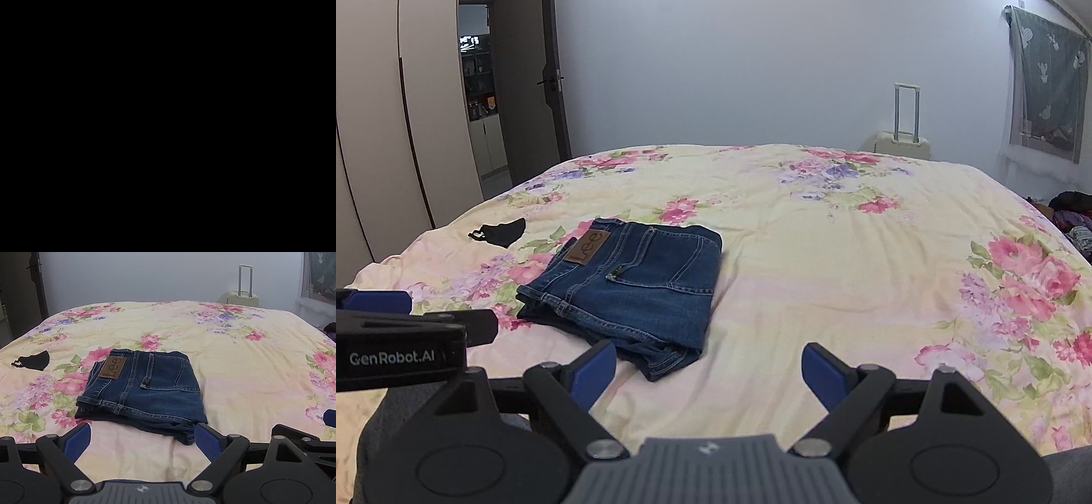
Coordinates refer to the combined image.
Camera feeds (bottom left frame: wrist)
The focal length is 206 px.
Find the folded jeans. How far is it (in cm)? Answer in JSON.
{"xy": [141, 391], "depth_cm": 42.6}
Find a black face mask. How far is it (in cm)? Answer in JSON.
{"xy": [34, 361], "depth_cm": 65.5}
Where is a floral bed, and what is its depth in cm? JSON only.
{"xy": [238, 364], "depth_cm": 57.0}
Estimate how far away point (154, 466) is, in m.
0.314
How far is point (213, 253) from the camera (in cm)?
189.8
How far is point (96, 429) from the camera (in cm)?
38.6
